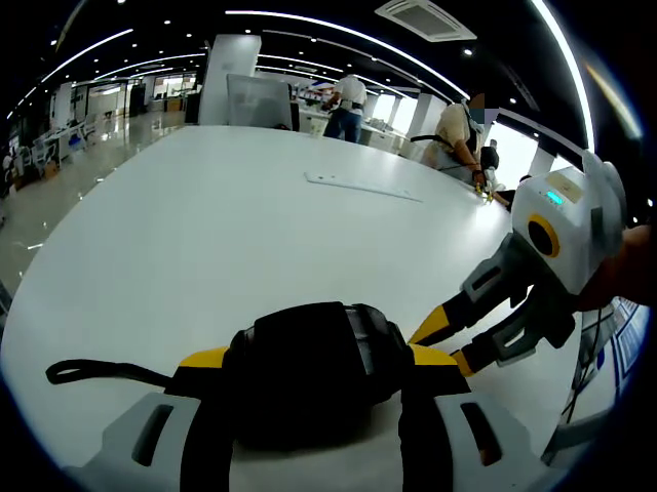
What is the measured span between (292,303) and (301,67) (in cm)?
734.0

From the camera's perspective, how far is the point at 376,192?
0.467m

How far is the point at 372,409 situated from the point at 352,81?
3143 millimetres

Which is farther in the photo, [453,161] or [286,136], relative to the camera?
[453,161]

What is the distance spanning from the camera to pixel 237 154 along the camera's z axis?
0.469m

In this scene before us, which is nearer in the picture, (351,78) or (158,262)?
(158,262)

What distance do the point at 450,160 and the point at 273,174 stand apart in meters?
1.357

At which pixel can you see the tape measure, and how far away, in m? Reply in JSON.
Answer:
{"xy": [307, 333], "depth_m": 0.077}

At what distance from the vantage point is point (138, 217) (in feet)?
0.704

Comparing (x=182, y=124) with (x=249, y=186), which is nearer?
(x=249, y=186)

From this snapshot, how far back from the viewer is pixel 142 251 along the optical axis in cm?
17.8

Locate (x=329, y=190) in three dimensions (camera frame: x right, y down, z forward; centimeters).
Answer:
(1.1, -11.5, 40.5)

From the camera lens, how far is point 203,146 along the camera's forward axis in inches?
19.23

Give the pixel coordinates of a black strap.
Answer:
(92, 373)

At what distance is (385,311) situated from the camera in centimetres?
20.5

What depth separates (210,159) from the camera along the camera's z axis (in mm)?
416

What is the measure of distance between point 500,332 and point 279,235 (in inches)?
9.66

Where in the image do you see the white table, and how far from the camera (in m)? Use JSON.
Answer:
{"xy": [205, 237], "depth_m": 0.223}

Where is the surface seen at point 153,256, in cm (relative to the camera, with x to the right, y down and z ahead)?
(-17.8, 0.7, 17.8)

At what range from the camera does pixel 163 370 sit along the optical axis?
0.344ft
